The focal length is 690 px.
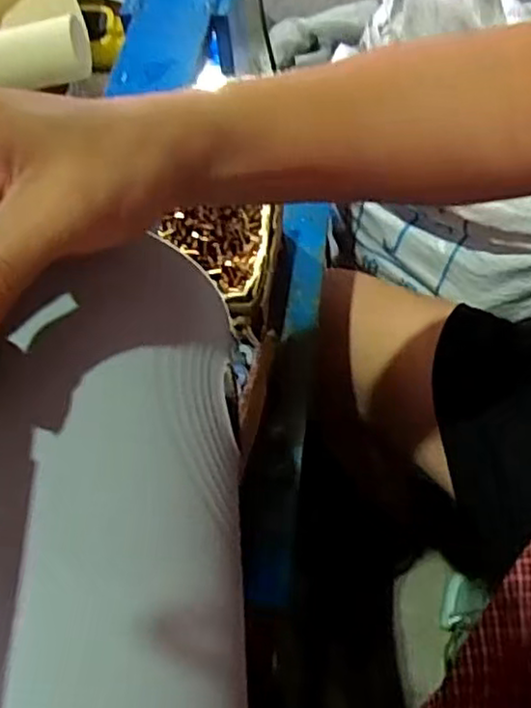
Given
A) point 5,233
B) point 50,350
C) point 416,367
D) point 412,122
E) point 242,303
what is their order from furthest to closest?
point 416,367, point 242,303, point 412,122, point 50,350, point 5,233

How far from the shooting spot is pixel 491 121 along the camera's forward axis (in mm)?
298

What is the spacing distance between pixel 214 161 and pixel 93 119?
0.175 feet

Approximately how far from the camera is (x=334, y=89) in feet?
0.890

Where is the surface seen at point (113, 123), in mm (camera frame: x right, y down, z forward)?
(-49, -74, 213)

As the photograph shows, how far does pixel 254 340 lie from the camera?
434 mm

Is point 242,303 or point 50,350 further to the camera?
point 242,303

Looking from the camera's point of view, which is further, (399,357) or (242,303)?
(399,357)

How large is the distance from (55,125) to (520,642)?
1.314ft

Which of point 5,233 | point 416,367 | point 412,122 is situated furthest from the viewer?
point 416,367

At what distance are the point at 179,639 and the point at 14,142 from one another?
0.513ft

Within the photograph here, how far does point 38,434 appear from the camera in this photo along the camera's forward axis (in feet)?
0.716

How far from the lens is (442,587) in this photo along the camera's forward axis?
1080mm

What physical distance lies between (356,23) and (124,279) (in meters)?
1.244

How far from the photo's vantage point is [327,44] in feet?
4.321

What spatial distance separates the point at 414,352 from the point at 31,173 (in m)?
0.459

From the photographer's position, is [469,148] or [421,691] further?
[421,691]

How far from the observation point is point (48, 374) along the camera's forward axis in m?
0.234

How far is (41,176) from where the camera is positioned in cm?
19.4

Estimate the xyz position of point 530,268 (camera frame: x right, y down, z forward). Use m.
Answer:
(0.238, -0.078, 0.622)

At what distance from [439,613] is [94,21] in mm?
924

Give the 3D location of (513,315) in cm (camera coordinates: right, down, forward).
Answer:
(23.6, -3.8, 66.5)

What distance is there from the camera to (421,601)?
3.566ft
